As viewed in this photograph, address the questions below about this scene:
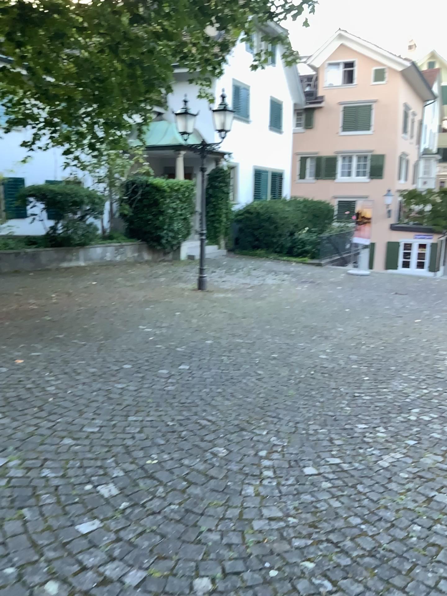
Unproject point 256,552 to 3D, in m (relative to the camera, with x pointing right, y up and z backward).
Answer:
(0.14, -1.09, -2.09)

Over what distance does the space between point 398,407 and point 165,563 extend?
2549 millimetres

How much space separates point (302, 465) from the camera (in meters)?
2.88

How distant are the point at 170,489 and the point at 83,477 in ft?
1.51

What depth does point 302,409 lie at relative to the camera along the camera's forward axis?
12.6ft

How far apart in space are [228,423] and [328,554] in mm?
1457

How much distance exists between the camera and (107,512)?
2.31m

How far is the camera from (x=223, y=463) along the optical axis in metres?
2.87

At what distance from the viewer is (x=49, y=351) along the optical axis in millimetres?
4891

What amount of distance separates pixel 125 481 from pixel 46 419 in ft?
3.33

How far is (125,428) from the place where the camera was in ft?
10.7

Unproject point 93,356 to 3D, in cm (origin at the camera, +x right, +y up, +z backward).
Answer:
(-126, -63, -486)

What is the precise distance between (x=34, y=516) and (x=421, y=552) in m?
1.71

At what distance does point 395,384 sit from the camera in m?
4.57

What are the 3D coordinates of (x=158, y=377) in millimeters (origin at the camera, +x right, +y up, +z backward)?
(-570, -761, -4422)

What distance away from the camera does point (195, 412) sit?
12.0 ft

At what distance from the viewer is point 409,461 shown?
9.86ft
